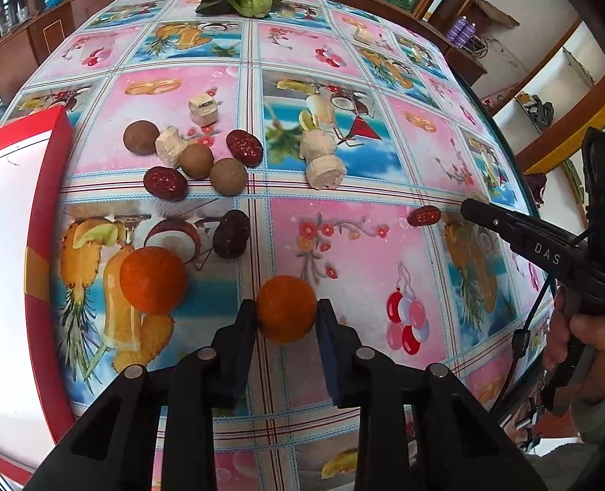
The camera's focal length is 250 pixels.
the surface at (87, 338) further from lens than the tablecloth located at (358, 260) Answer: No.
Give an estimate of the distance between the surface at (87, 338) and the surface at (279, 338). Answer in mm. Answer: Around 109mm.
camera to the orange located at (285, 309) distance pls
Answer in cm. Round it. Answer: Around 10cm.
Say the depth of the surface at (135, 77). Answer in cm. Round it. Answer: Around 15cm.
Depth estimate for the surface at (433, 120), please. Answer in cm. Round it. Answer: Around 26cm.
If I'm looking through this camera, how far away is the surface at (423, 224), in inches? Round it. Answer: Around 7in.
